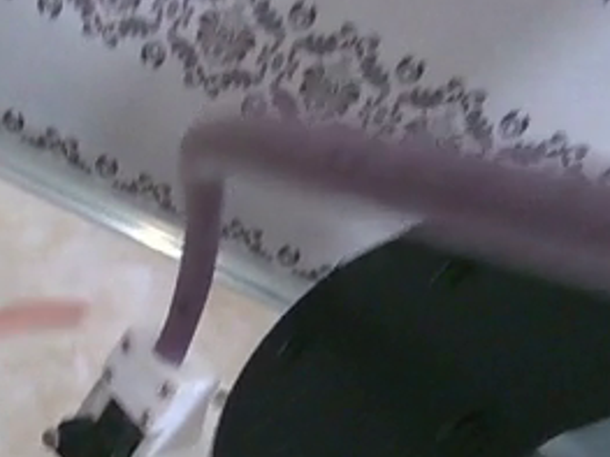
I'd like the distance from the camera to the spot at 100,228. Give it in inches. 17.5 inches, roughly.
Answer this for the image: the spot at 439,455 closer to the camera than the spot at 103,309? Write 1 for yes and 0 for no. 1
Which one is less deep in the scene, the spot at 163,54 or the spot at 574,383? The nearer one is the spot at 574,383.
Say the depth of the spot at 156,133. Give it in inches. Roughly 20.2 inches from the viewpoint.
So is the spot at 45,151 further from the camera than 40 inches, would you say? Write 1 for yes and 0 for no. 0
